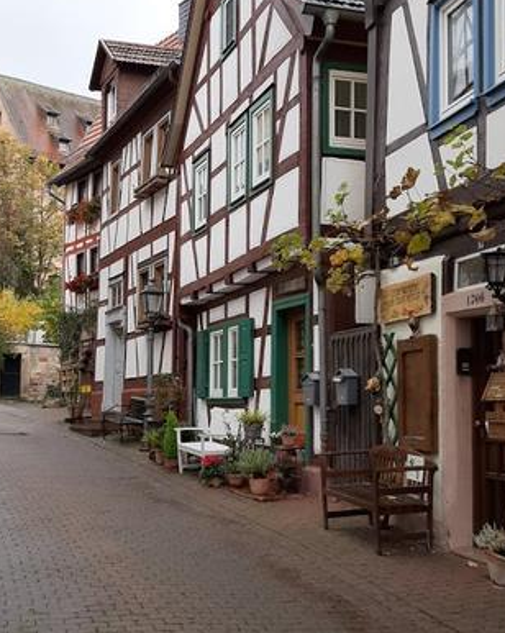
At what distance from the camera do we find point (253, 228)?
1428 centimetres

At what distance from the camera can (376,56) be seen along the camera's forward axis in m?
10.7

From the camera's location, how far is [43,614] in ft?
20.5

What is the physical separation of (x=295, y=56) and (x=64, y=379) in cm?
1961

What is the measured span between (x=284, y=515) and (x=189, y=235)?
819 centimetres

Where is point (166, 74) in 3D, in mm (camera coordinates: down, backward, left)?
(-4827, -18887, 1723)

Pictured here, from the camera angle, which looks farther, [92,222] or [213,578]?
[92,222]

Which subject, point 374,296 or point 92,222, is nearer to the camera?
point 374,296

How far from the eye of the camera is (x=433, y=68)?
9.38 m

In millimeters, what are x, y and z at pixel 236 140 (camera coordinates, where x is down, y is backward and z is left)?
(-2854, -15361, 257)

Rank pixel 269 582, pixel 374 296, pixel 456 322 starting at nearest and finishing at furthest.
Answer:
pixel 269 582
pixel 456 322
pixel 374 296

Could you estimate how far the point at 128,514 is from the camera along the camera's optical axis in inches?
421

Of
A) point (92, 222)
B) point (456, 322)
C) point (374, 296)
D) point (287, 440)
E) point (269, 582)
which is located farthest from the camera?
point (92, 222)

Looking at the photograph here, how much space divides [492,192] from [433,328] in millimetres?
1694

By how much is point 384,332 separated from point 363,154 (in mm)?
3251

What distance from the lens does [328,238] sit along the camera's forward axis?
10.7m

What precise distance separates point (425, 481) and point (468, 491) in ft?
1.69

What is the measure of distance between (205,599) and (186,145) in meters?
12.7

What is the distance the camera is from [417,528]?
934 cm

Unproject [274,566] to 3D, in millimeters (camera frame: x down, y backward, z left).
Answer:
(2148, -8098, -189)

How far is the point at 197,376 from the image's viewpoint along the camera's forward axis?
56.6ft

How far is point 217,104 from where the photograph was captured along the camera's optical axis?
16305mm

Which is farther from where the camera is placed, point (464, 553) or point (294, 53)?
point (294, 53)
